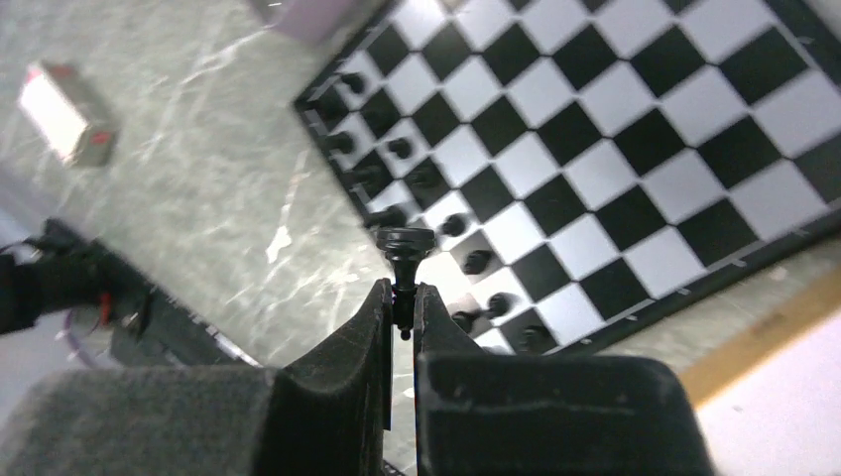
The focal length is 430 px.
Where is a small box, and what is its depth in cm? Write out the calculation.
Position in the image: (65, 111)
Opposite edges: (40, 134), (94, 93)
Size in pixels = √((94 - 40)² + (134 - 93)²) = 68 px
True size ≈ 7.0 cm
Depth = focal length × true size / size in pixels = 430 × 7.0 / 68 = 44.3 cm
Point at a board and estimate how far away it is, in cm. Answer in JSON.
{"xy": [617, 126], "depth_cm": 25.2}
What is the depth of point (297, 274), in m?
0.388
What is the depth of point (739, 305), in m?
0.253
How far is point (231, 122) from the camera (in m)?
0.398
